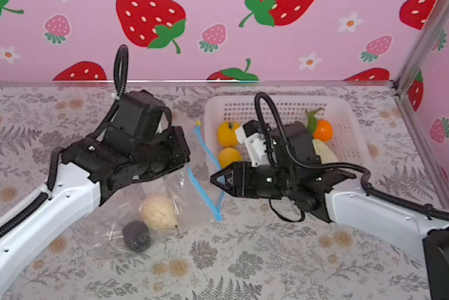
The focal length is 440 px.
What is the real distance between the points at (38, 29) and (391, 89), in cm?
98.8
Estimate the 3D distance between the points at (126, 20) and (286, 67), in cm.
46.9
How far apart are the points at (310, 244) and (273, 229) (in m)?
0.081
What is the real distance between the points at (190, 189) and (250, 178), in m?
0.246
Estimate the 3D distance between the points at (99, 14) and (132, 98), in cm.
56.9
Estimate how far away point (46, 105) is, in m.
1.196
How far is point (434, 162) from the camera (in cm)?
113.3
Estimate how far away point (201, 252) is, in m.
0.931
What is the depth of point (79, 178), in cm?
54.5
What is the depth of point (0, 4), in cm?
108.8
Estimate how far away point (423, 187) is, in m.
1.027
